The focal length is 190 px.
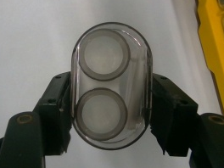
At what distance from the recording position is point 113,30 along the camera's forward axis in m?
0.078

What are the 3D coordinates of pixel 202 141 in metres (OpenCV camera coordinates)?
(0.030, 0.019, 0.066)

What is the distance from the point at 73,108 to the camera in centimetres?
8.5

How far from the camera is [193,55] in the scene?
0.806 feet

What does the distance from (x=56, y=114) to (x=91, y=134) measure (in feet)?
0.059

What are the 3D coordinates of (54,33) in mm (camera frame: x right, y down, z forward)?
(-66, -58, 204)

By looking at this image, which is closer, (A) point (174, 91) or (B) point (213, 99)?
(A) point (174, 91)

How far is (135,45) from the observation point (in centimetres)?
8.1

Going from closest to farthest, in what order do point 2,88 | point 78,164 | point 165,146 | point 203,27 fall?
point 165,146
point 2,88
point 78,164
point 203,27

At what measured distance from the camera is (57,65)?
0.205 metres

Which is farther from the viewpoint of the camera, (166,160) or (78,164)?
(166,160)

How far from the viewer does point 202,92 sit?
249 mm

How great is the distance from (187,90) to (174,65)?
0.036 meters

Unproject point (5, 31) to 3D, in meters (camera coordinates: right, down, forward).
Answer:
(-0.118, -0.058, 0.190)

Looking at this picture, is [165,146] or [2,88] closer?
[165,146]

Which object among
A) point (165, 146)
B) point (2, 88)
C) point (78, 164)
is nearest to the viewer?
point (165, 146)

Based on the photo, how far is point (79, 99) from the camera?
80 millimetres

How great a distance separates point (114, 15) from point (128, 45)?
157 mm

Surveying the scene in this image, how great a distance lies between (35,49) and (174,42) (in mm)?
168

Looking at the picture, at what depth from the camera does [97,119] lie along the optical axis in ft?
0.258

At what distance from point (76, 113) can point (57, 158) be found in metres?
0.153

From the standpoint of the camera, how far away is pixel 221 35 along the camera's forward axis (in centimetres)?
22.5

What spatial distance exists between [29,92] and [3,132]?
52mm
